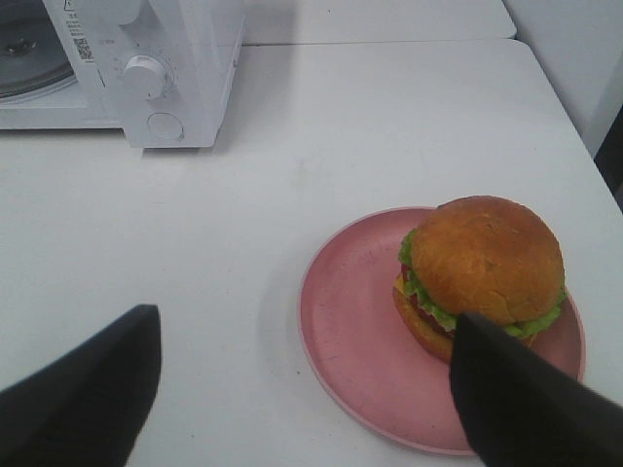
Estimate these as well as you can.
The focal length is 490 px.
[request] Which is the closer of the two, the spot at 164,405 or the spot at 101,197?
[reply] The spot at 164,405
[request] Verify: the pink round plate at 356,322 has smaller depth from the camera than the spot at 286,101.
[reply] Yes
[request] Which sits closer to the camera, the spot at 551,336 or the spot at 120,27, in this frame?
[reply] The spot at 551,336
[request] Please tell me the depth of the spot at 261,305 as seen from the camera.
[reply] ~16.0in
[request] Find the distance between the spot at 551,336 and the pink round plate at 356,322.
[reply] ~5.6in
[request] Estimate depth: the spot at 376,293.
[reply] ~15.9in
